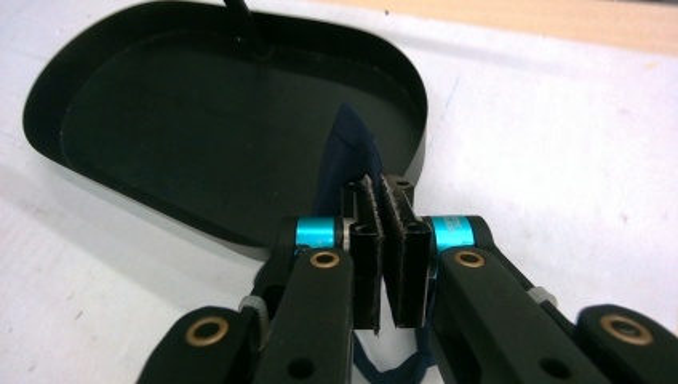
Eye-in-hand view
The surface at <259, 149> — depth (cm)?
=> 22.8
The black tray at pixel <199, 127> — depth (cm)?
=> 24.8
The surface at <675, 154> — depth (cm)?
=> 17.7
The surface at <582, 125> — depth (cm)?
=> 19.4
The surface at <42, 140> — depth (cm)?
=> 24.8
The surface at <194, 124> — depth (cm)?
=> 25.0
